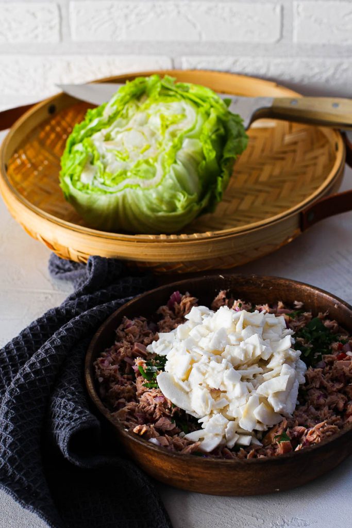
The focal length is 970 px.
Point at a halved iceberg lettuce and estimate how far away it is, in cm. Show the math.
Pixel: (152, 157)
Opposite edges: (66, 197), (237, 116)
Span in the image = √((237 − 66)² + (197 − 116)²) = 189 px
Real span ≈ 14.9 cm
Depth = focal length × real span ÷ span in the image = 970 × 14.9 ÷ 189 = 76.5 cm
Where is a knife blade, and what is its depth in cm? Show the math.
Pixel: (110, 88)
Opposite edges: (56, 85), (267, 108)
Span in the image = √((267 − 56)² + (108 − 85)²) = 212 px
Real span ≈ 18.7 cm
Depth = focal length × real span ÷ span in the image = 970 × 18.7 ÷ 212 = 85.6 cm
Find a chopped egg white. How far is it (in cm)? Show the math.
Pixel: (231, 373)
Opposite edges: (160, 337), (294, 406)
Span in the image = √((294 − 160)² + (406 − 337)²) = 151 px
Real span ≈ 9.3 cm
Depth = focal length × real span ÷ span in the image = 970 × 9.3 ÷ 151 = 59.7 cm
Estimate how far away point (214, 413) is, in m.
0.585
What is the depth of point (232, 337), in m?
0.607
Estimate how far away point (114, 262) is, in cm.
70.9
